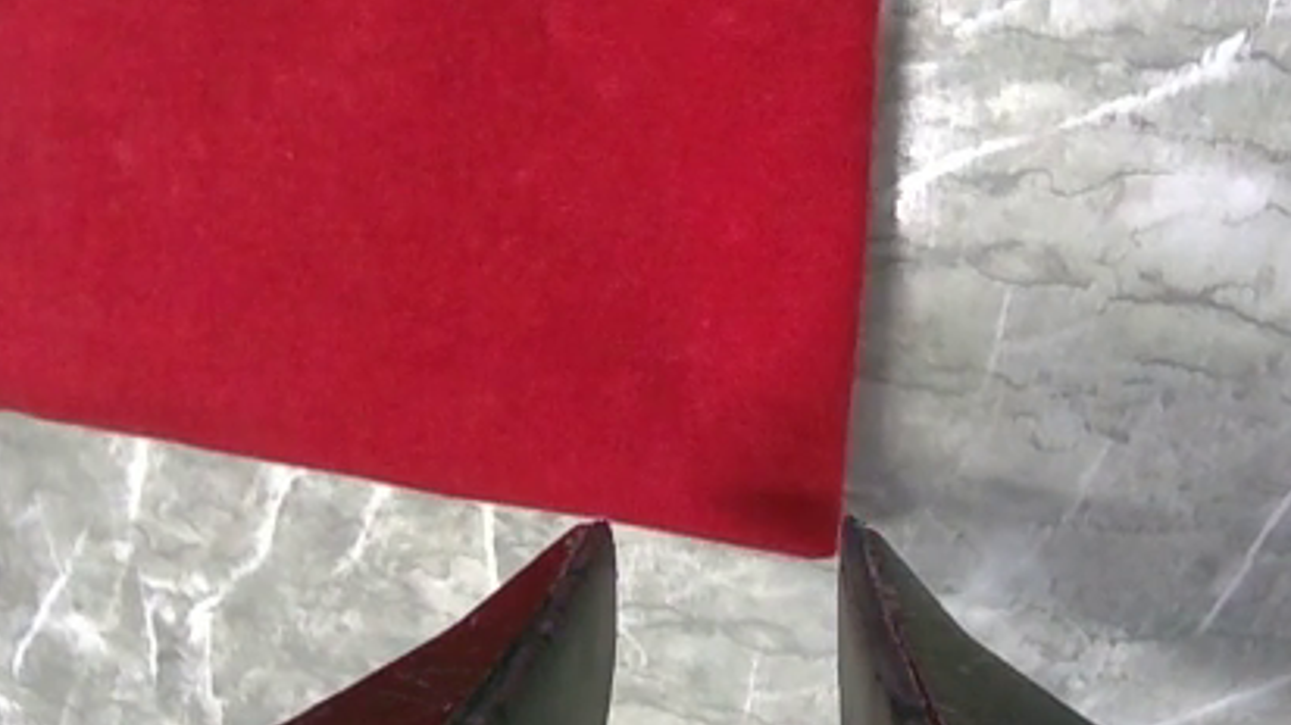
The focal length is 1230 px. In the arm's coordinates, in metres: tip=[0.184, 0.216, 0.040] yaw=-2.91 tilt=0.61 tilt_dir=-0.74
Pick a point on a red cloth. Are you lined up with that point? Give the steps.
Red cloth: at (336, 67)
Going straight down, the gripper lands at: (803, 469)
Offset right in the picture: about -0.072 m
Offset up in the picture: about 0.053 m
Picture right, in the arm's axes = (cos(yaw), sin(yaw)) = (cos(-2.91), sin(-2.91)) = (-0.973, -0.230)
Picture up, in the arm's axes = (-sin(yaw), cos(yaw)) = (0.230, -0.973)
Move = offset right * picture right + offset up * picture up = -0.072 * (-0.973, -0.230) + 0.053 * (0.230, -0.973) = (0.082, -0.035) m
Goal = tip + move = (0.184, 0.216) + (0.082, -0.035) = (0.266, 0.181) m
Distance to move = sqrt(0.082^2 + (-0.035)^2) = 0.089 m
Lined up (within 0.02 m)? 0.089 >= 0.02, so no
